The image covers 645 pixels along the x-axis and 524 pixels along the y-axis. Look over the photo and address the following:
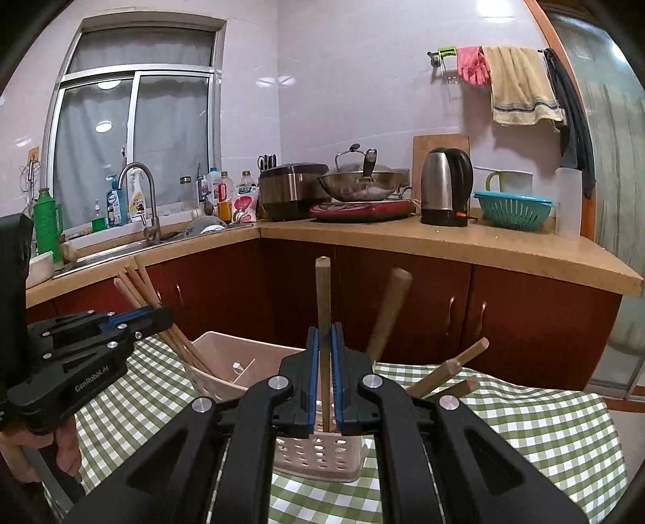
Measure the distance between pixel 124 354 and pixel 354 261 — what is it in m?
0.576

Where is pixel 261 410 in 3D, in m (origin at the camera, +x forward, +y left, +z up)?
(0.065, 0.019, -0.042)

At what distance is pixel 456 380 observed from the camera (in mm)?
342

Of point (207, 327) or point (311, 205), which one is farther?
point (311, 205)

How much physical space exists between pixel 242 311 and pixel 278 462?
725 mm

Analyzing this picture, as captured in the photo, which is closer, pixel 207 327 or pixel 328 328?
pixel 328 328

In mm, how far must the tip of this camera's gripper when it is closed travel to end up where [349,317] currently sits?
586

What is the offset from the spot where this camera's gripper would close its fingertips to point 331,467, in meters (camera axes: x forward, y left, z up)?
(0.064, -0.007, -0.161)

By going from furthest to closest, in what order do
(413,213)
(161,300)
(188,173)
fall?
(188,173) → (413,213) → (161,300)

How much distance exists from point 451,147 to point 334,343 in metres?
1.033

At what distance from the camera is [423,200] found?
68.3 centimetres

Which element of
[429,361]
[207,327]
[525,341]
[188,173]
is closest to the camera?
[525,341]

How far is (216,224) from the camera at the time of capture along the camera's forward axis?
3.036 ft

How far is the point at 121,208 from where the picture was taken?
2.933 ft

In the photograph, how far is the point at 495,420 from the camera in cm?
23.3

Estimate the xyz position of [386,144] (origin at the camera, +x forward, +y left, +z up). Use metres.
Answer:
(1.042, -0.297, 0.612)

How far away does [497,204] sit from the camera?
582 millimetres

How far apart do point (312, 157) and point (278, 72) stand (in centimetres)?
81.8

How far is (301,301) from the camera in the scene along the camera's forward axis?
84.0 cm

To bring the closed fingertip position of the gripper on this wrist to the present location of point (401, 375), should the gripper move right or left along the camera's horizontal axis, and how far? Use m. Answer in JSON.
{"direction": "right", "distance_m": 0.130}

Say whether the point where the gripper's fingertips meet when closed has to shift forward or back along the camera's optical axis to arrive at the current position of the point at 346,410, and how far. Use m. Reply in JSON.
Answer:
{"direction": "back", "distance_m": 0.060}

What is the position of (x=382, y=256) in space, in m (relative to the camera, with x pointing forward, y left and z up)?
(0.575, -0.139, 0.038)

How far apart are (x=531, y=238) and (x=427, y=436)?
0.652 m

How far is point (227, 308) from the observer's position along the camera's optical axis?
0.839 m

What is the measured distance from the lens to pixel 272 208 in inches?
38.74

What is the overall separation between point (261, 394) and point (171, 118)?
1.737 meters
